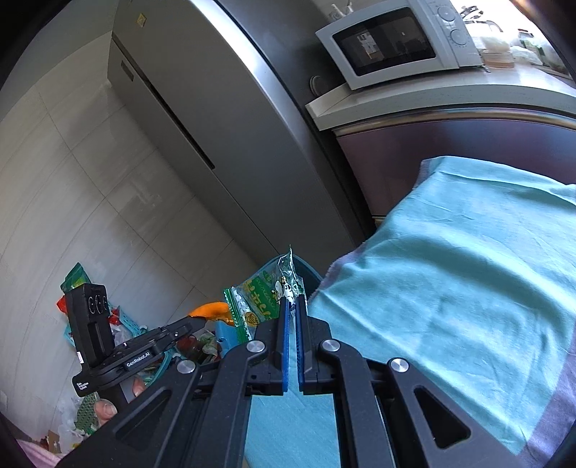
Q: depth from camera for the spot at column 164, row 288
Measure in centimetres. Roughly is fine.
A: 123
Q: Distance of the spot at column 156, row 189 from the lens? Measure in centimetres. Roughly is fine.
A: 112
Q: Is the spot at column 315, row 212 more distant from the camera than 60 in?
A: No
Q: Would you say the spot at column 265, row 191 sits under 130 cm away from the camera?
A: Yes
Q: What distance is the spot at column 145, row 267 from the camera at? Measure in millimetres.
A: 1135
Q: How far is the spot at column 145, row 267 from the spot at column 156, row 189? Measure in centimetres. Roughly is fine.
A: 48
